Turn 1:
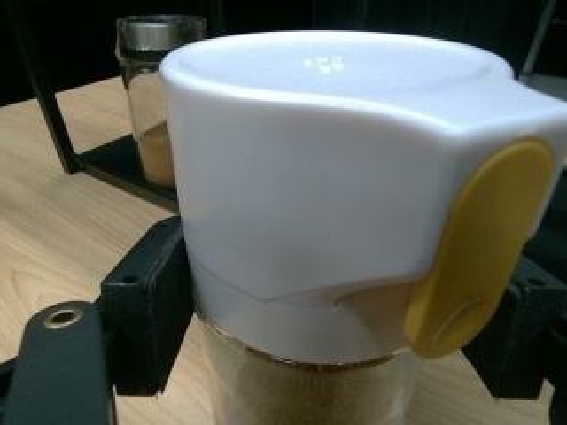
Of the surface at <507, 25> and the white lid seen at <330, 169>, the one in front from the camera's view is the white lid seen at <330, 169>.
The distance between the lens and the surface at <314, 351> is 2.7 inches.
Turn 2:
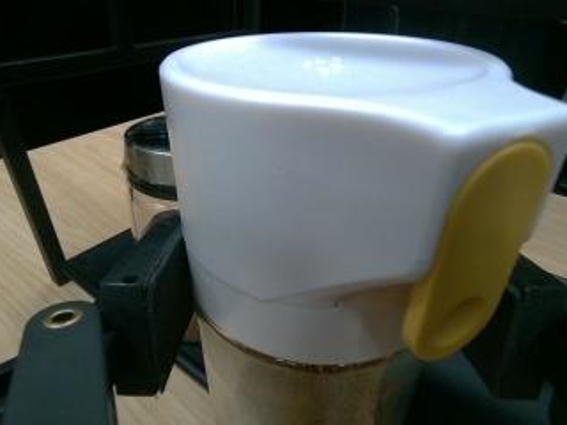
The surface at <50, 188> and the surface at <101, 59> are 6.8 inches apart.
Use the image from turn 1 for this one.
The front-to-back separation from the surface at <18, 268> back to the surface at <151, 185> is 2.1 inches.
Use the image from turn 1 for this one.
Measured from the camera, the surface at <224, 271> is 2.7 inches away.
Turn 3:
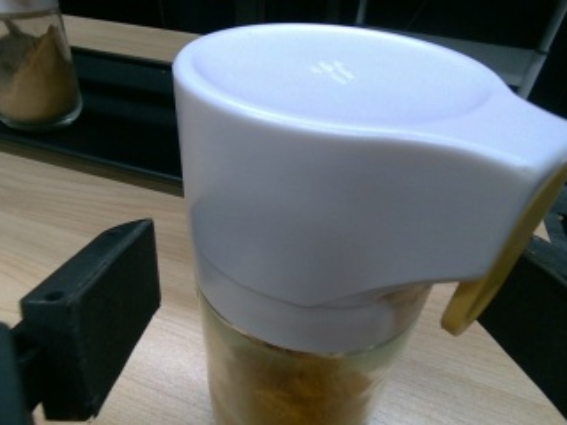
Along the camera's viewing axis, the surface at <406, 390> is 7.2 inches out.
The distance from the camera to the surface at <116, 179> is 11.4 inches.
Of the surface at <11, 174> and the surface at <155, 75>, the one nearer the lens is the surface at <11, 174>.
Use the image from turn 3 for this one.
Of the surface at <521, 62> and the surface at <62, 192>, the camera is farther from the surface at <521, 62>.
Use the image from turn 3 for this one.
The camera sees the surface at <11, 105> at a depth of 11.5 inches.
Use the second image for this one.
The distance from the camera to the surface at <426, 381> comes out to 6.6 inches.
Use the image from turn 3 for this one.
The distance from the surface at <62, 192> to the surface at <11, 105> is 3.4 inches.
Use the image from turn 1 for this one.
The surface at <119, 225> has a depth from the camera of 9.5 inches.
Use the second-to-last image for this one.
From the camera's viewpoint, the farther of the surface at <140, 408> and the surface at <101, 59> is the surface at <101, 59>.
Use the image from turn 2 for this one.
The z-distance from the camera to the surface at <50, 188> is 13.0 inches.
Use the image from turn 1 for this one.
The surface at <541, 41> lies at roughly 51.0 inches from the camera.
